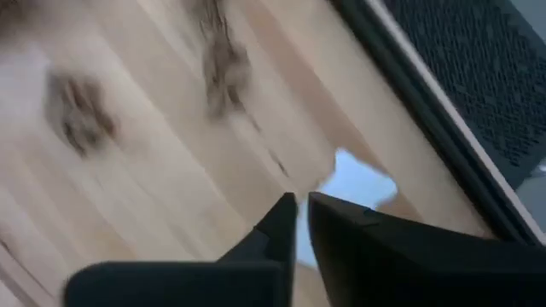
Prompt: Checking: how far is the spot at (514, 100) from the spot at (165, 131)? (in cm)
Response: 60.1 centimeters.

Prompt: Which is the closer of the two, the spot at (99, 189) or the spot at (514, 100)?
Response: The spot at (99, 189).

Prompt: Straight-line distance, the spot at (124, 144) to the spot at (42, 135)? (in cm)
Response: 6.3 centimeters.

